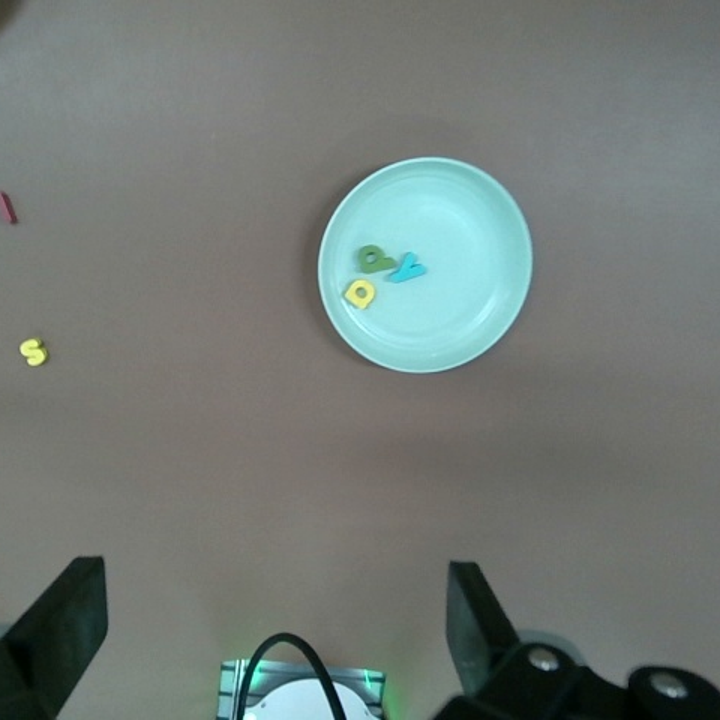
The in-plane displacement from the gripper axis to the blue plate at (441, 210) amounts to 12.8 centimetres to the right and 15.7 centimetres up.
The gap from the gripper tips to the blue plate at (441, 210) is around 44.7 centimetres.
